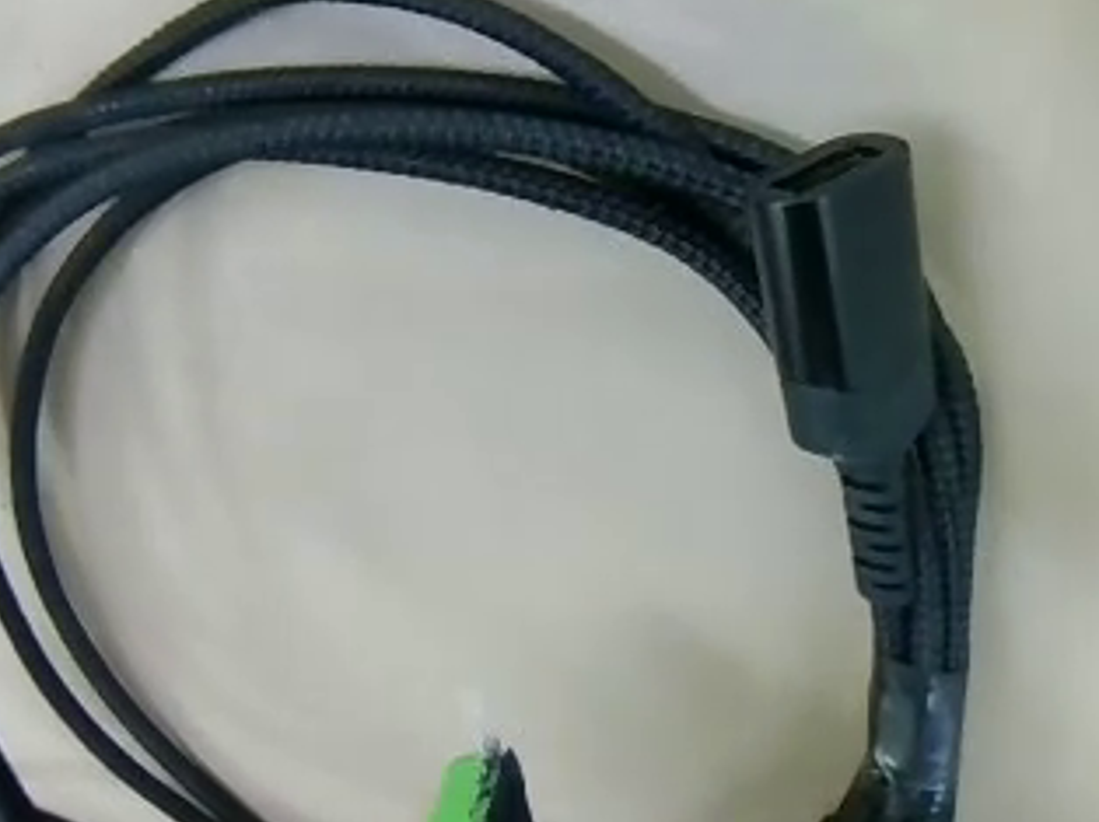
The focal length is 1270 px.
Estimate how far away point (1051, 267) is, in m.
0.150
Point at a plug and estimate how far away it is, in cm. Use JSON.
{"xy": [841, 288], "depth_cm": 12.1}
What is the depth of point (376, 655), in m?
0.190
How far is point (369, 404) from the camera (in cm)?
17.1
